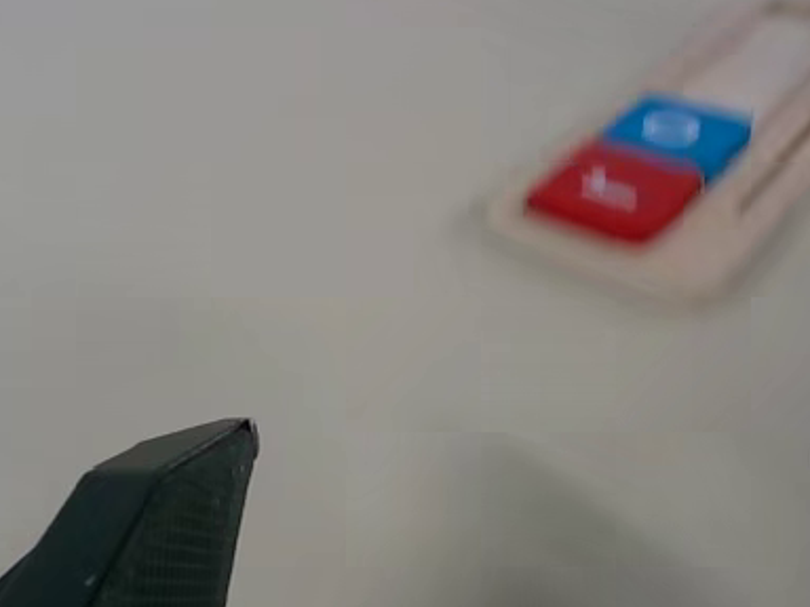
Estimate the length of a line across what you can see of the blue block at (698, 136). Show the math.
Physical size ≈ 3.1 cm
Edges: (628, 109), (738, 152)
Size in the image = √((738 - 628)² + (152 - 109)²) = 118 px
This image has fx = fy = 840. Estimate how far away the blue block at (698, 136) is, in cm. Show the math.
Distance = focal length × physical size / size in the image = 840 × 3.1 / 118 = 22.1 cm
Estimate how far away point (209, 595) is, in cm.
8.5
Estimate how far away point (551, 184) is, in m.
0.197
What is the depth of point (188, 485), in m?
0.079
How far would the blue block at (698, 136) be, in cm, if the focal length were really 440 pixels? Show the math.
Distance = focal length × physical size / size in the image = 440 × 3.1 / 118 = 11.6 cm
